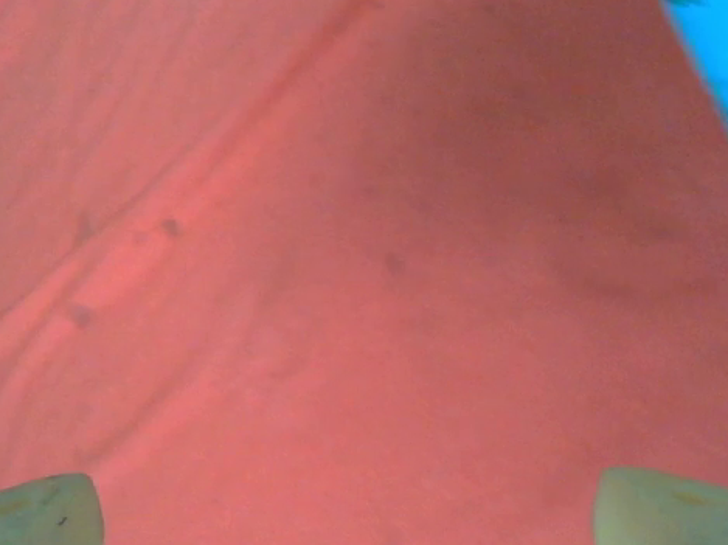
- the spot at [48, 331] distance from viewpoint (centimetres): 33.8
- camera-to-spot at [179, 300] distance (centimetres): 28.7
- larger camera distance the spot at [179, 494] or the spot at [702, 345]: spot at [179, 494]
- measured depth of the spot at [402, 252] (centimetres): 23.0
